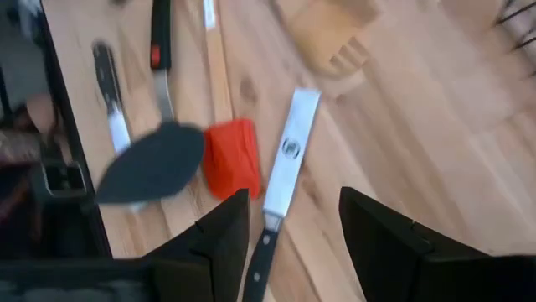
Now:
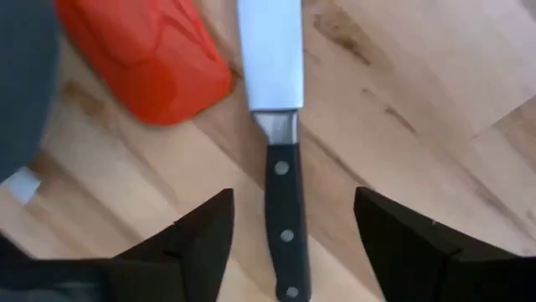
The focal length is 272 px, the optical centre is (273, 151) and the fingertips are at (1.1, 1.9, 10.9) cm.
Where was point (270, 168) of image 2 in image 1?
[261, 239]
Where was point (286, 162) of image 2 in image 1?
[269, 239]
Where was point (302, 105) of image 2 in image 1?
[286, 214]
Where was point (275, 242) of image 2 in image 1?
[249, 279]
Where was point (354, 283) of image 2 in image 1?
out of view
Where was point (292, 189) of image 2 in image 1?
[268, 252]
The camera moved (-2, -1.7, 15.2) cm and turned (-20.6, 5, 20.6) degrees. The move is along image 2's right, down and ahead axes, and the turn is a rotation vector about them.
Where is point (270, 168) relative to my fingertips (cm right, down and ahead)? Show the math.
Match in image 1: (261, 239)
Lens distortion: small
Without the rotation = (261, 239) rotated by (20.6, -5, -20.6) degrees = (252, 143)
Shift in y = 143 - 168 = -25 px
Pixels from centre = 143 - 151 = -8 px
Depth = (focal length * move down - pixels from centre * move ahead) / shift = (272 * (-1.7) - (-8) * 15.2) / (-25) = (-462.4 - (-121.6)) / (-25) = -340.8 / (-25) = 13.6 cm
Right of the camera = (x - centre x) * depth / focal length = (270 - 273) * 13.6 / 272 = -0.1 cm
Down from the camera = (y - centre y) * depth / focal length = (168 - 151) * 13.6 / 272 = 0.8 cm
From the fingertips = (right, down, depth) - fingertips = (-0.1, 0.8, 13.6) - (1.1, 1.9, 10.9) = (-1.2, -1.1, 2.7) cm
Between the fingers? no
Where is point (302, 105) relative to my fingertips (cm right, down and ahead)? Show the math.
Match in image 1: (286, 214)
Lens distortion: small
Without the rotation = (286, 214) rotated by (20.6, -5, -20.6) degrees = (266, 113)
Shift in x = 266 - 302 = -36 px
Pixels from centre = 266 - 273 = -7 px
Depth = (focal length * move right - pixels from centre * move ahead) / shift = (272 * (-2) - (-7) * 15.2) / (-36) = (-544 - (-106.4)) / (-36) = -437.6 / (-36) = 12.2 cm
Right of the camera = (x - centre x) * depth / focal length = (302 - 273) * 12.2 / 272 = 1.3 cm
Down from the camera = (y - centre y) * depth / focal length = (105 - 151) * 12.2 / 272 = -2.1 cm
From the fingertips = (right, down, depth) - fingertips = (1.3, -2.1, 12.2) - (1.1, 1.9, 10.9) = (0.2, -4.0, 1.3) cm
Between the fingers? no
